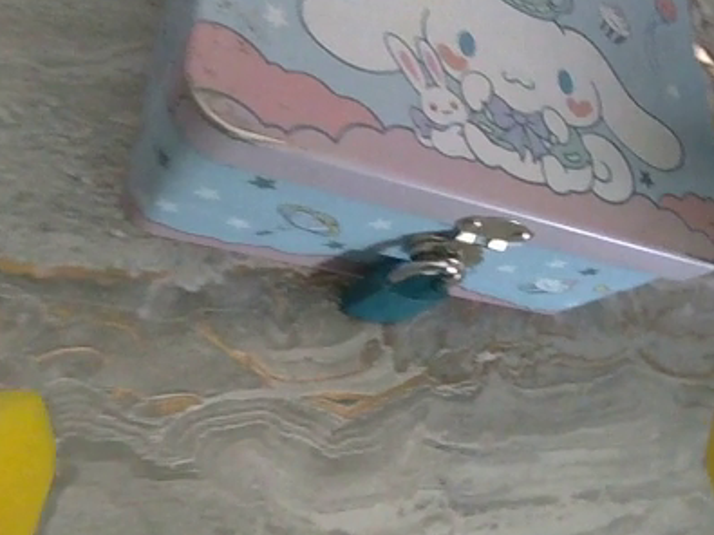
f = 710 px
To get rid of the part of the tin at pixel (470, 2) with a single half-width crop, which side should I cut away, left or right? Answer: Right.
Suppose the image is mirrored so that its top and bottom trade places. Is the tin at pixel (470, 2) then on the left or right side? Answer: Right.
